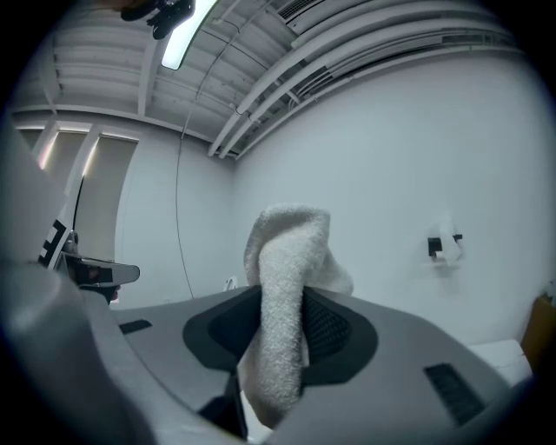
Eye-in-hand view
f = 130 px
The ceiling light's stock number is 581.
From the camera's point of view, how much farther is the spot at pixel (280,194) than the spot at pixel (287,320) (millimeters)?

1192 millimeters

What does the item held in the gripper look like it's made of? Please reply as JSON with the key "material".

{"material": "terry-like fabric"}

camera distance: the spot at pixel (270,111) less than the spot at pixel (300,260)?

No

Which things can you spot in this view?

A white cloth, a gripper, pale walls, a hanging cable, ceiling pipes, a bright ceiling light and a wall-mounted holder.

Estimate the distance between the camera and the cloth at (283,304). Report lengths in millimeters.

90 millimeters

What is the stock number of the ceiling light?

It's 581.

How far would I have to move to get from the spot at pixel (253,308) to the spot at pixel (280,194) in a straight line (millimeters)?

1241 millimeters

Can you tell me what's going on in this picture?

A gripper with dark finger pads is holding a fluffy white cloth in a pale room with exposed ceiling beams and pipes.

